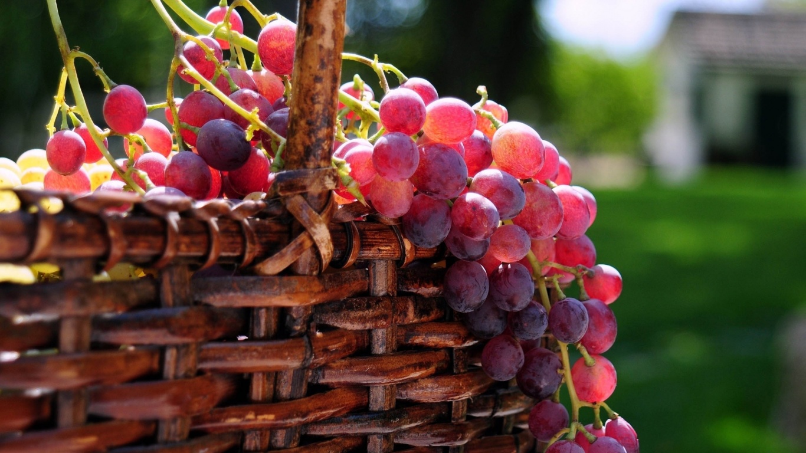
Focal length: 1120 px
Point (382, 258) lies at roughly 40.3 cm from the camera.
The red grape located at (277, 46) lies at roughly 42.5 cm from the camera.
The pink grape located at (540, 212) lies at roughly 42.6 cm from the camera.
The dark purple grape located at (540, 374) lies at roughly 43.4 cm from the camera.
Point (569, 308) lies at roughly 42.5 cm from the camera.
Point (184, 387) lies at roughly 35.5 cm from the camera.
